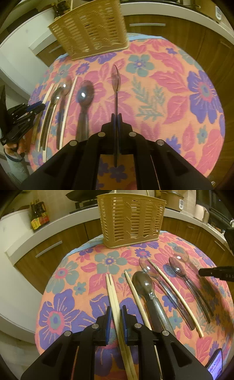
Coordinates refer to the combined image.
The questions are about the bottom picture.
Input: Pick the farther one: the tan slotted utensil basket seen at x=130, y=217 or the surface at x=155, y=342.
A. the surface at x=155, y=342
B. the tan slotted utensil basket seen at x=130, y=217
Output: B
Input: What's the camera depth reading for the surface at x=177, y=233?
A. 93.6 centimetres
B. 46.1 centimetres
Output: B
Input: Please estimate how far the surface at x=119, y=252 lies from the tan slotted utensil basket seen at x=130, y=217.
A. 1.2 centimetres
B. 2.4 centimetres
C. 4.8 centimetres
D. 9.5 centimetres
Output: D
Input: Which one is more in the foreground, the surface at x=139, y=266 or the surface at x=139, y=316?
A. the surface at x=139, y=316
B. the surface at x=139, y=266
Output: A
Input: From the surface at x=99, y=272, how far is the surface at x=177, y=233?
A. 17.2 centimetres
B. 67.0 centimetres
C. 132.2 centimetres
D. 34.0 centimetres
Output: B
